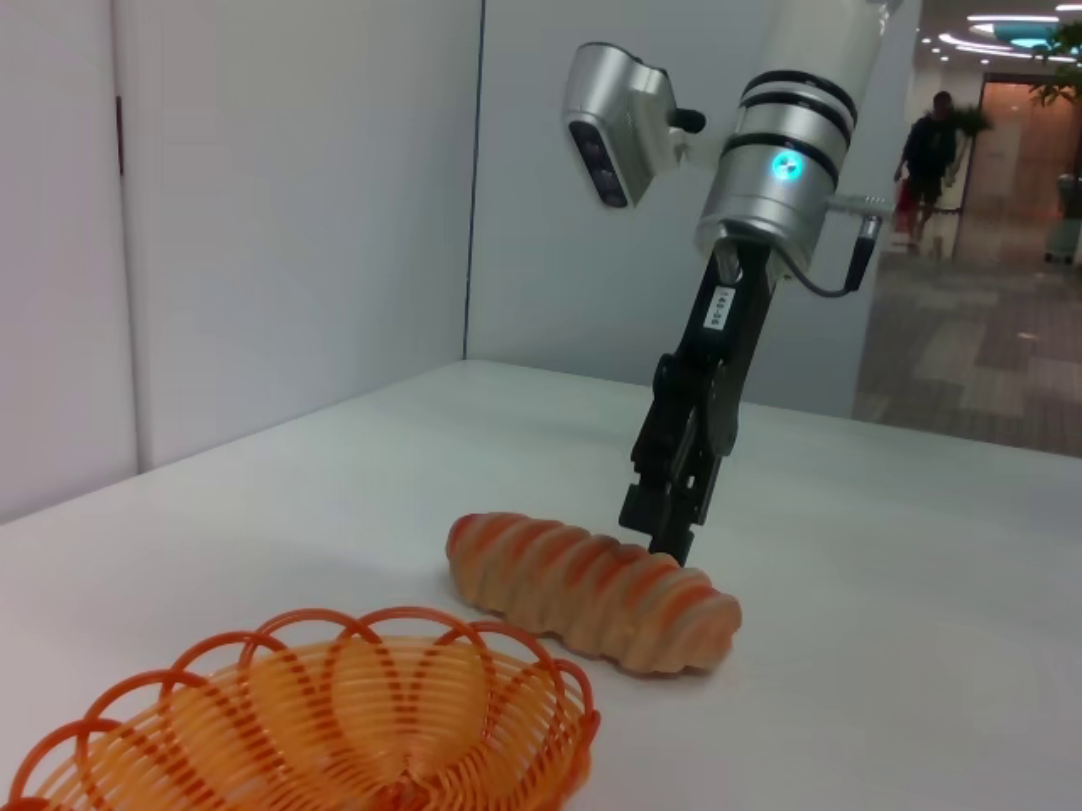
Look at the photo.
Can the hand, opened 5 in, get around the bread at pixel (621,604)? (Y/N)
Y
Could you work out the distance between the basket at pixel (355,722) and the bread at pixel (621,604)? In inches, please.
4.5 in
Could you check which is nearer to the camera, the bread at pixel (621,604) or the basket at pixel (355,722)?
The basket
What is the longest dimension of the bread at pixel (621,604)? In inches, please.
5.2 in
